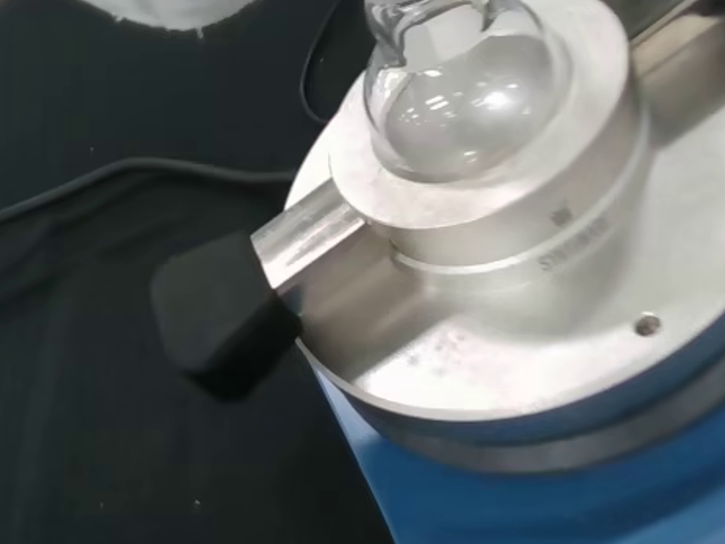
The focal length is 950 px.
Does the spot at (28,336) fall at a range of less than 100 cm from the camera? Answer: yes
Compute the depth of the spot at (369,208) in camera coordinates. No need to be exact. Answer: It's about 22 cm away.
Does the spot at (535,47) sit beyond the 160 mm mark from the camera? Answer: yes
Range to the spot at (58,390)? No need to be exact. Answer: Around 43 cm.
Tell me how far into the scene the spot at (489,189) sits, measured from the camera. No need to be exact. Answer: Estimated at 21 cm.
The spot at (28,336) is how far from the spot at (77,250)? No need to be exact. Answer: About 5 cm, straight-line.
